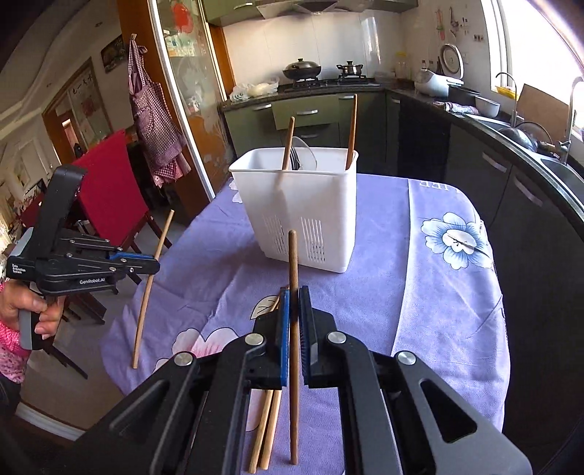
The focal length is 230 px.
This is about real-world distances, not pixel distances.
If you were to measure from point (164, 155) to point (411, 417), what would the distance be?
4.664ft

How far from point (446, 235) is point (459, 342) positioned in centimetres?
19.0

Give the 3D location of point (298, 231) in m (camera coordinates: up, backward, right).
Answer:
(0.012, -0.276, 0.010)

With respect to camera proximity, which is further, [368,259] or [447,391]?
[368,259]

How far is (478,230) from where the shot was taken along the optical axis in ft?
0.992

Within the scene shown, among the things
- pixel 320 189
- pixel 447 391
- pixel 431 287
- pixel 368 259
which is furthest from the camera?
pixel 368 259

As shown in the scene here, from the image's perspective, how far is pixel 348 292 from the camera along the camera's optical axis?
0.926 feet

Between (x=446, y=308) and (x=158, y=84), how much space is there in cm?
149.1

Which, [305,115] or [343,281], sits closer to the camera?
[343,281]

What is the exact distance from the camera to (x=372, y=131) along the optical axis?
1547 mm

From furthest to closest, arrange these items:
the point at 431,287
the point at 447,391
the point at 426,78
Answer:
the point at 426,78
the point at 431,287
the point at 447,391

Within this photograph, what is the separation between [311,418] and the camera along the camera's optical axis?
17.6 cm

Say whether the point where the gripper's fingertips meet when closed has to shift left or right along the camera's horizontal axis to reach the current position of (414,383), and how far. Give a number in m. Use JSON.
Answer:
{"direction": "right", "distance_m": 0.035}

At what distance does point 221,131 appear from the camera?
5.041 feet

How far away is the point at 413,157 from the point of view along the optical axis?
1.172 m

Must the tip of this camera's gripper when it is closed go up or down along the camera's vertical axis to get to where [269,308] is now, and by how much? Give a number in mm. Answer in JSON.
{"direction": "down", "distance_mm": 51}

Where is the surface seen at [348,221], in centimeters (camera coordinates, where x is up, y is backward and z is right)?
(2.2, -24.0, 6.3)

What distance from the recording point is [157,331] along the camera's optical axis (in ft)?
0.919

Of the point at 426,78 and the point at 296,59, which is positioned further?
the point at 296,59

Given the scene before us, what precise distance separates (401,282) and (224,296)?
0.818 ft

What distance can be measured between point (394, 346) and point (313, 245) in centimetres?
16.0

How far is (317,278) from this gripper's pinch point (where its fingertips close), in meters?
0.182

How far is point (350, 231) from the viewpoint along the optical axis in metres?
0.264

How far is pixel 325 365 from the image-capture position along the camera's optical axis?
0.221 feet

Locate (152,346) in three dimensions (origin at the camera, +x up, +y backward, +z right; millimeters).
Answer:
(-155, -260, -204)

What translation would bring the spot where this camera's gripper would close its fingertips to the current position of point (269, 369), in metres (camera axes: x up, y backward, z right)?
(-0.006, 0.064, -0.008)

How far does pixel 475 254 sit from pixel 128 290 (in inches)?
73.96
